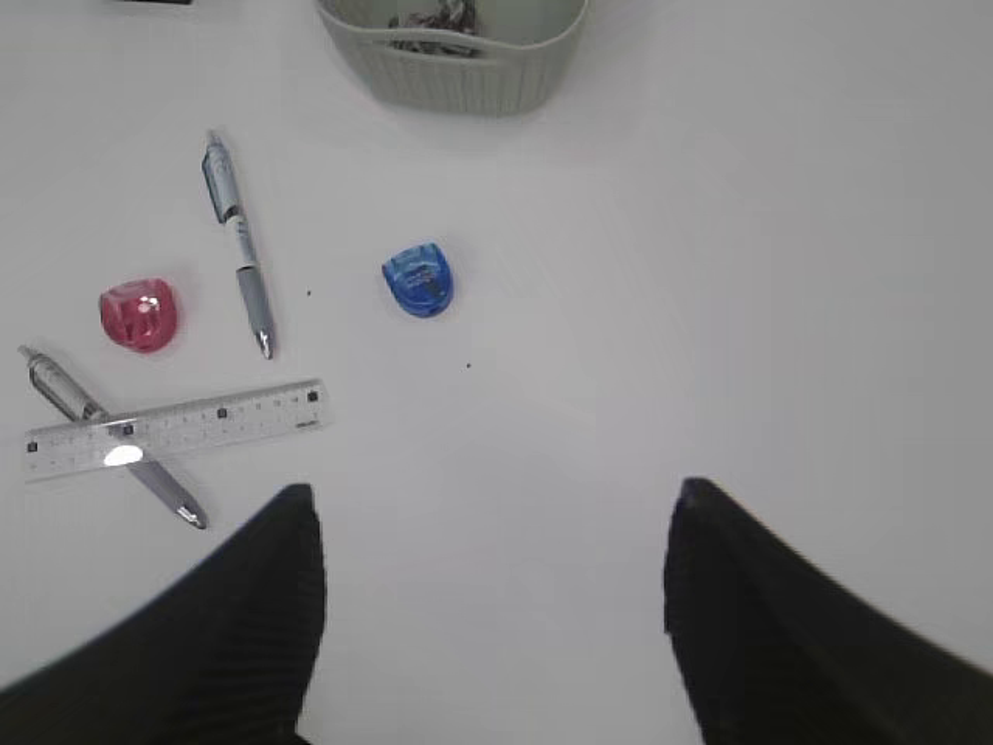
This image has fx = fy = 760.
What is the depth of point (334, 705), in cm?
40.0
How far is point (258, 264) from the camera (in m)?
0.454
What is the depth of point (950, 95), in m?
0.484
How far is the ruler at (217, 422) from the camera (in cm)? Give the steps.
Actual size: about 16.3 cm
Edges: (22, 457), (326, 403)
Size in the image = sqrt((326 - 22)^2 + (457 - 403)^2) = 309 px
Distance = focal length * actual size / size in the image = 760 * 16.3 / 309 = 40.1 cm
